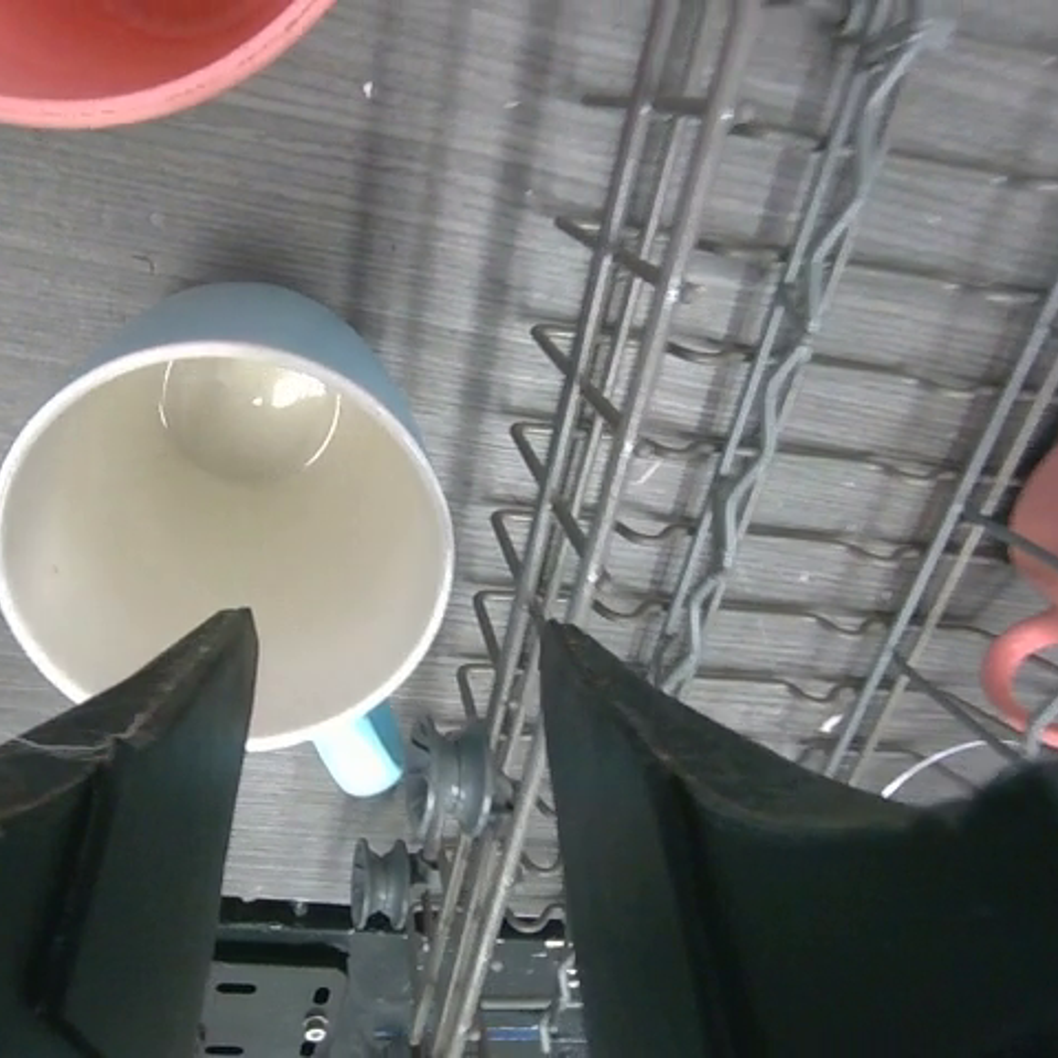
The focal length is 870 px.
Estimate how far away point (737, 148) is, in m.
0.228
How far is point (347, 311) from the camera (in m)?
0.237
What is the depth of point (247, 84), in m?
0.209
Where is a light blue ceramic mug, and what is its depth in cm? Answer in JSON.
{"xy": [234, 461], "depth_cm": 25.3}
